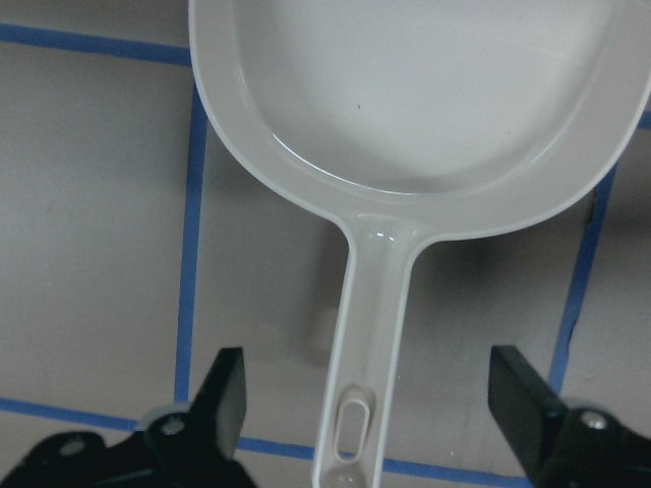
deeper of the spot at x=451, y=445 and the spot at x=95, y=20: The spot at x=451, y=445.
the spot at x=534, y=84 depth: 0.262 metres.
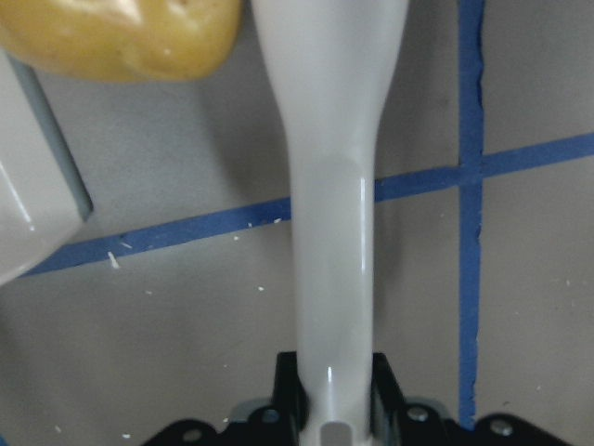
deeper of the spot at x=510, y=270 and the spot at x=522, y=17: The spot at x=510, y=270.
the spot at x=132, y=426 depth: 0.217 metres.
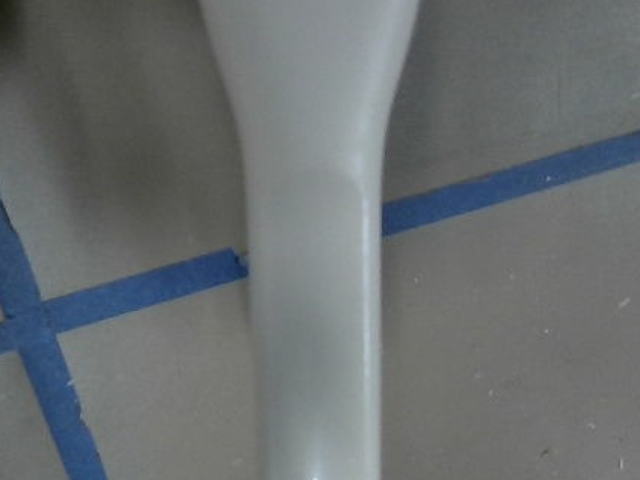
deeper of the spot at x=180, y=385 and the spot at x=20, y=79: The spot at x=180, y=385.
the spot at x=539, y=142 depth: 0.204 metres.
